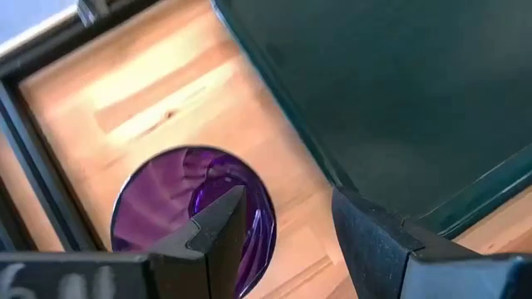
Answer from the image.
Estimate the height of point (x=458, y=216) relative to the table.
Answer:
Roughly 1.6 cm
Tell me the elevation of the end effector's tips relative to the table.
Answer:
Roughly 15.1 cm
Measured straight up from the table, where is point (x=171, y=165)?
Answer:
Roughly 11.3 cm
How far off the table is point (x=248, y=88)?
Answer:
Roughly 0.0 cm
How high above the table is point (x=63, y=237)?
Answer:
Roughly 1.9 cm
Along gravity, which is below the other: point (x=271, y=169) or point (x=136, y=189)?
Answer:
Point (x=271, y=169)
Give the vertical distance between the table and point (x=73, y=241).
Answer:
Roughly 1.6 cm
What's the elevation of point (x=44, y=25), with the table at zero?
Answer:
Roughly 1.8 cm
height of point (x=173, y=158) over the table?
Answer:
Roughly 11.4 cm
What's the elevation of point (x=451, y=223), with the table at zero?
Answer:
Roughly 1.6 cm
